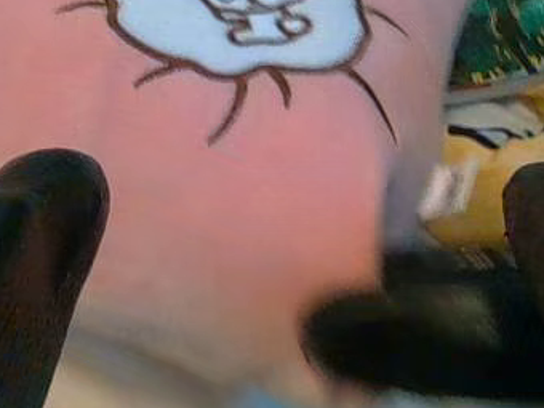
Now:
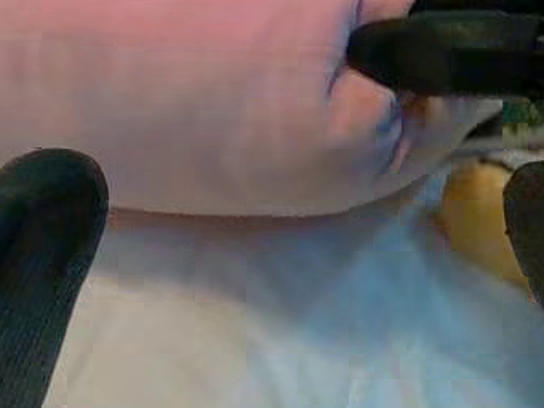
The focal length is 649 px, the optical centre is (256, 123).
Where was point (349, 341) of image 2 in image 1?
hidden
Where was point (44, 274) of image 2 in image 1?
on the gripper
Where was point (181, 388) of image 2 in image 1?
out of view
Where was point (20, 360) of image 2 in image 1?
on the gripper
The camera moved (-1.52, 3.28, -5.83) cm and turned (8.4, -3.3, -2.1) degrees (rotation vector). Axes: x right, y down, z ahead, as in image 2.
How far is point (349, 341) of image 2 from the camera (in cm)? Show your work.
In image 1: hidden, so can't triangulate
Depth by eye ≈ 32.7 cm
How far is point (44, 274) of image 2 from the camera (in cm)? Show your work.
In image 1: it moves with the camera, so can't triangulate
Depth by eye ≈ 7.8 cm
